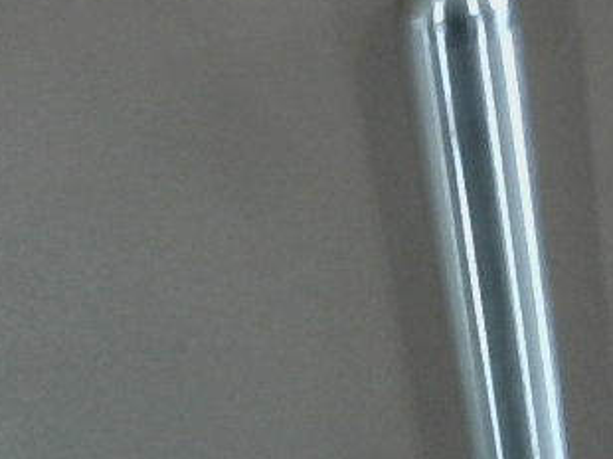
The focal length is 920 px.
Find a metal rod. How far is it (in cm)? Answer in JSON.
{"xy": [461, 24], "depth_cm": 18.2}
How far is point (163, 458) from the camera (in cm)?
24.1
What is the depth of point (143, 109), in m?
0.194
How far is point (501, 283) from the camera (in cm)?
20.6
